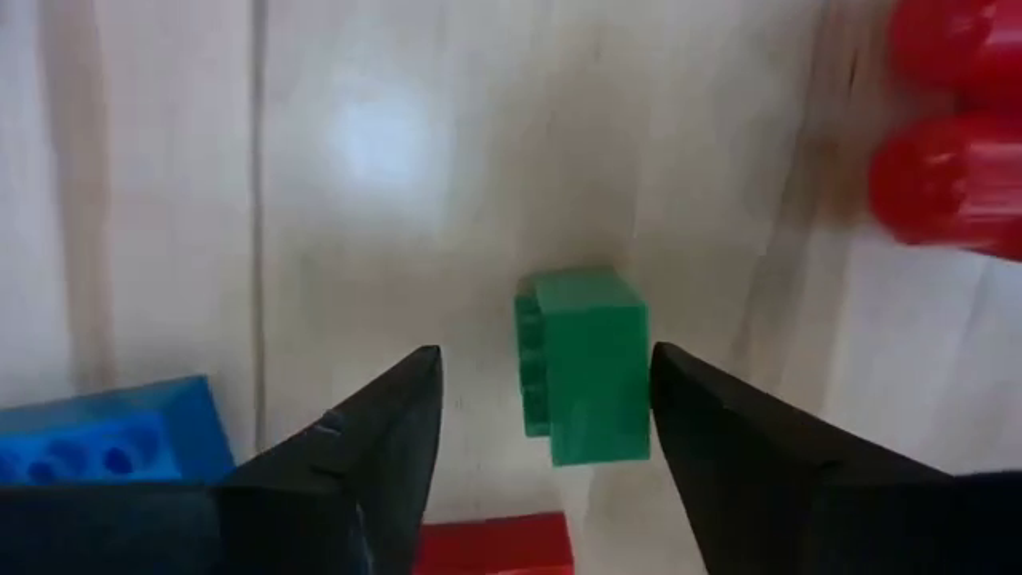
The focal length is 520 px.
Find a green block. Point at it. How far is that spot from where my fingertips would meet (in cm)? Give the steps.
Where the fingertips would meet: at (559, 371), depth ~ 10.9 cm
Green block: at (580, 310), depth ~ 9.5 cm
Forward = object depth - fingertip depth = 9.5 - 10.9 = -1.4 cm
Right of the fingertips ~ 0.2 cm
Down from the fingertips ~ -1.4 cm
Straight-line distance = sqrt(forward**2 + right**2 + down**2) = sqrt((-1.4)**2 + 0.2**2 + (-1.4)**2) = 2.0 cm
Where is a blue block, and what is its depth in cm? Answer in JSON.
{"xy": [139, 433], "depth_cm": 11.3}
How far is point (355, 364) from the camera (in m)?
0.13
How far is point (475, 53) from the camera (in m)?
0.11
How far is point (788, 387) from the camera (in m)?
0.14
